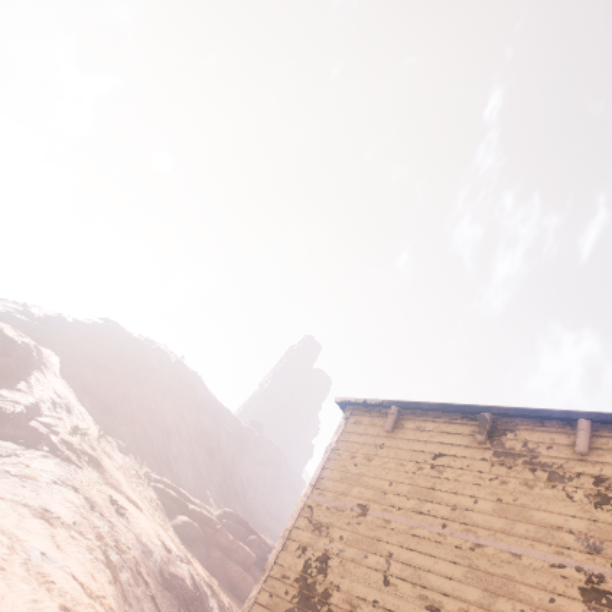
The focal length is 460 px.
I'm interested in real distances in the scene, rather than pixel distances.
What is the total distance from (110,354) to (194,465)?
1480 centimetres

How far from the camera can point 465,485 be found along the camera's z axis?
6.93 meters

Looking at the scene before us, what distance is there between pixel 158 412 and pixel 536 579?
43.5 m

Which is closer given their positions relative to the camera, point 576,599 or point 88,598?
point 576,599

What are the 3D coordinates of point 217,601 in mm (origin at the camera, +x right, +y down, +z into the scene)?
(-4508, 15212, 23152)

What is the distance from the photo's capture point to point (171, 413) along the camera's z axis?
4743 centimetres

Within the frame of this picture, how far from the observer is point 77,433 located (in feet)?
86.7

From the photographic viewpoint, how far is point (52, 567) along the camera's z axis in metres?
13.0

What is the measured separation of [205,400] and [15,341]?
115 ft

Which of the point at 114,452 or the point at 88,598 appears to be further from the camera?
the point at 114,452

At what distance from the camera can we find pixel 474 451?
7.31 m

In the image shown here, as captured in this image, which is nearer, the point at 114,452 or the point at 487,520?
the point at 487,520

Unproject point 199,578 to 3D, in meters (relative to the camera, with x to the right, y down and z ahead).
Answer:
(-5.22, 13.60, 22.51)

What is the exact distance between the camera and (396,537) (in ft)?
22.6

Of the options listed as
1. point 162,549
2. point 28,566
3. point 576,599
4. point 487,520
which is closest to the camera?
point 576,599

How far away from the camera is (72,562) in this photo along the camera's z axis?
14147 mm

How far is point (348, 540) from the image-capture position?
23.9 feet

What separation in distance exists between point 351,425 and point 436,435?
1911 mm

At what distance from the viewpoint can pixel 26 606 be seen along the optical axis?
10.5m

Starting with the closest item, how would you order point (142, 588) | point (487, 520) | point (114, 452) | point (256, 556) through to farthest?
point (487, 520) → point (142, 588) → point (114, 452) → point (256, 556)

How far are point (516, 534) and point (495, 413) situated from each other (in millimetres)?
1968

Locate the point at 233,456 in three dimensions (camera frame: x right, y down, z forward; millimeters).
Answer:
(-9953, 21138, 63202)

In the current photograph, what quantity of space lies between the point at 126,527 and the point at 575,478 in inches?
749
